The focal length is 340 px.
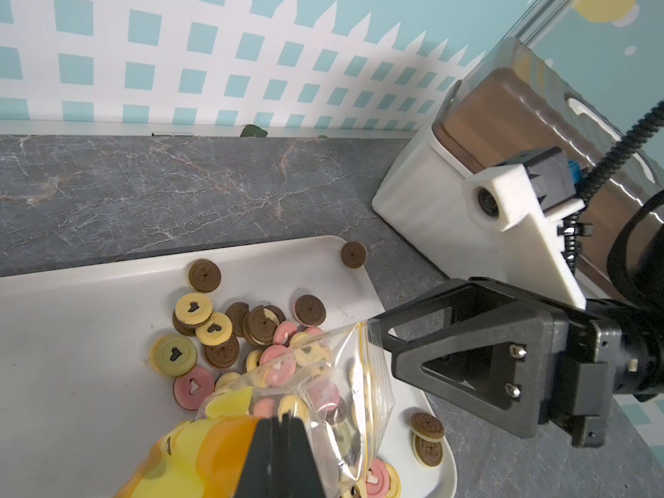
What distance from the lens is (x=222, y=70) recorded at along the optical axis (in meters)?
0.397

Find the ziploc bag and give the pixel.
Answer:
(344, 373)

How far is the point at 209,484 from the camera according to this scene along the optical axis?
97 millimetres

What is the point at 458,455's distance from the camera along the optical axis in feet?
1.256

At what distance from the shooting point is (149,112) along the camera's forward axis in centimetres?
38.4

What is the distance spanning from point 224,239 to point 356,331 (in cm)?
22.5

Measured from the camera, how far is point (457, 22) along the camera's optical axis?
0.559m

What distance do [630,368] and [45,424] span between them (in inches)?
13.59

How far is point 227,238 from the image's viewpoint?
1.150 feet

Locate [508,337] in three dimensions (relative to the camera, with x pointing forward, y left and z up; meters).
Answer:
(0.197, -0.090, -0.043)

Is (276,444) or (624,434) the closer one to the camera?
(276,444)

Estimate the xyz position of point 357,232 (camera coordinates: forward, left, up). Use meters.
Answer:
(0.472, -0.030, 0.021)

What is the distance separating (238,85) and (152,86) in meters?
0.108

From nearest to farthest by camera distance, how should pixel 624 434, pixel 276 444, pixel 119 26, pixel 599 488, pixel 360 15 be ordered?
pixel 276 444, pixel 119 26, pixel 360 15, pixel 599 488, pixel 624 434

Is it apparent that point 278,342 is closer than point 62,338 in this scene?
No

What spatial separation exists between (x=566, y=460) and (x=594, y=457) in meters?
0.062

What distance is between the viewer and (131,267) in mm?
269

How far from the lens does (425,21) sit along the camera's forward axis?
20.43 inches
